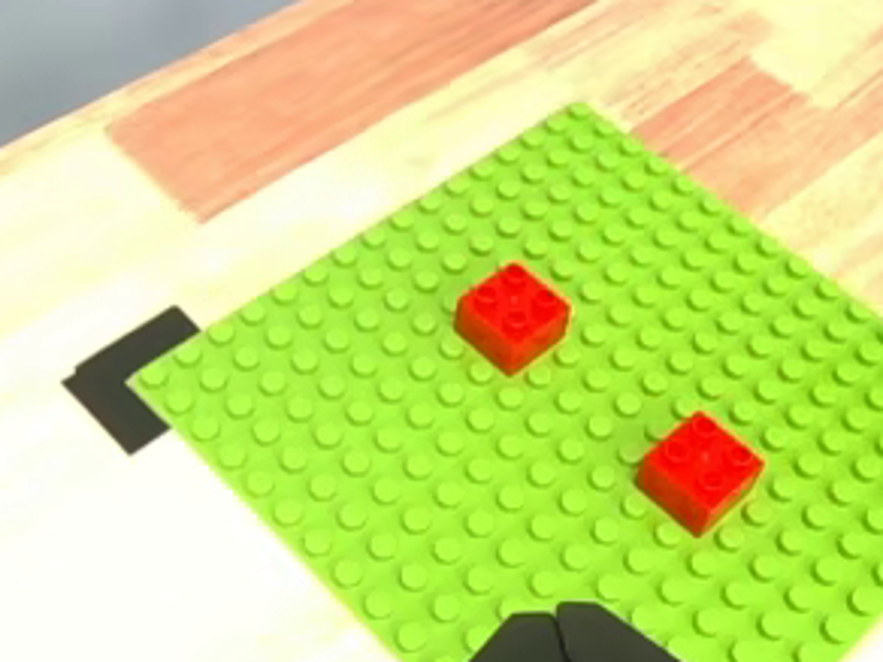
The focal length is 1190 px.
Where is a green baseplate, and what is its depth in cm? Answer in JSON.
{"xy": [461, 494], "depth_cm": 42.9}
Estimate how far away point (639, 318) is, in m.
0.488
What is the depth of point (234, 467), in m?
0.432
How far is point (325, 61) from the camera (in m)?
0.569
